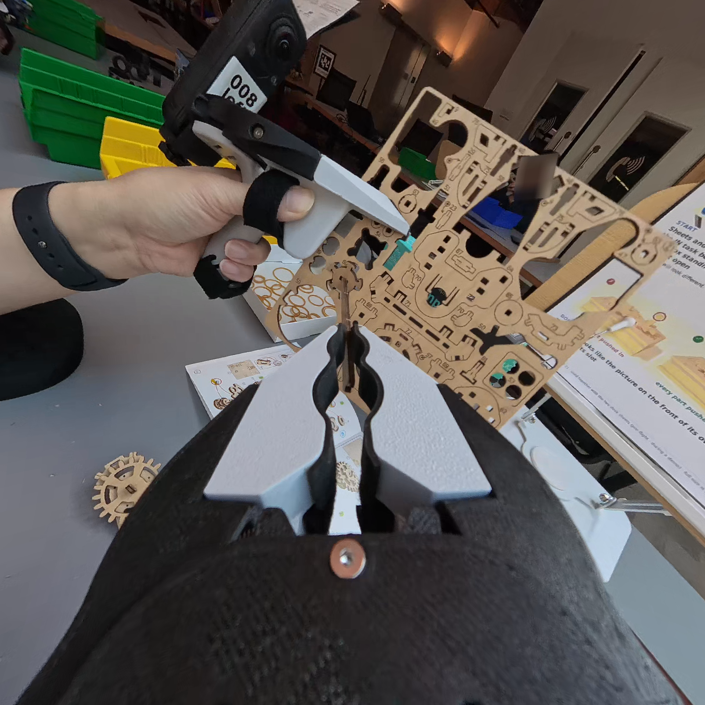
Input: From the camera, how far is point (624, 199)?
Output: 11.0 feet
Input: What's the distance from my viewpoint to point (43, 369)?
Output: 0.8 feet
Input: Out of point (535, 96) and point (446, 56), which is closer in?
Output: Point (535, 96)
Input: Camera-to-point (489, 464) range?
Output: 0.2 feet
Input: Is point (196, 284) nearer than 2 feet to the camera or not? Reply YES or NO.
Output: YES
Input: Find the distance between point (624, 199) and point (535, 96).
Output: 5.9 feet
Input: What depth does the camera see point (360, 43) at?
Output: 14.8 feet
